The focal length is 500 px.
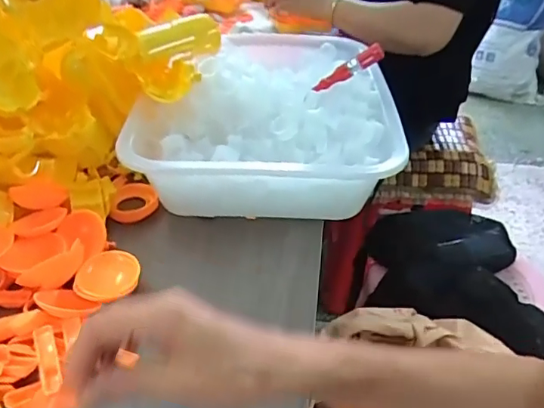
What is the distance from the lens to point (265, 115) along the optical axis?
56.8cm

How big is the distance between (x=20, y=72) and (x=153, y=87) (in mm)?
139

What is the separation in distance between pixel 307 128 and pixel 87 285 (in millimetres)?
279

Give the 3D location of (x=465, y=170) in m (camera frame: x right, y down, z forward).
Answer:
(0.418, -0.073, 1.081)

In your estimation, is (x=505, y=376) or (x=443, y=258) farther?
(x=443, y=258)

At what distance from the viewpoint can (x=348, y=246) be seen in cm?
116.7

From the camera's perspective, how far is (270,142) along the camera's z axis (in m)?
0.557

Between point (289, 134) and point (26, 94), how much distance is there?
27.4 cm

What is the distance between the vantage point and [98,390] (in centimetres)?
28.2

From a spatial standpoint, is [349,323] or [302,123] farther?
[349,323]

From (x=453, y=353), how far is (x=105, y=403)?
22.8 cm

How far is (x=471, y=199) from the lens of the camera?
1064 mm

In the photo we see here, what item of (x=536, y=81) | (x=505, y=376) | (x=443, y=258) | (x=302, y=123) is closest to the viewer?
(x=505, y=376)

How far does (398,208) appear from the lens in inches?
43.26

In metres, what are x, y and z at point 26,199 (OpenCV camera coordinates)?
(-0.248, -0.004, 0.505)

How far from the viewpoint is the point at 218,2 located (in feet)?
4.104

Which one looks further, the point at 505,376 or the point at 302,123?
the point at 302,123

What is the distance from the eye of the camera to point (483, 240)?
89.0cm

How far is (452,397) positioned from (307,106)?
352 mm

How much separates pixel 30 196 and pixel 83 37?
0.187 m

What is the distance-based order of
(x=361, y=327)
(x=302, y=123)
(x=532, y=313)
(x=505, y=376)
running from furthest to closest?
(x=532, y=313), (x=361, y=327), (x=302, y=123), (x=505, y=376)

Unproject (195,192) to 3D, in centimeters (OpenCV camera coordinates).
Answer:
(-7.8, -1.2, 51.1)

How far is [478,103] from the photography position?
1.997 metres
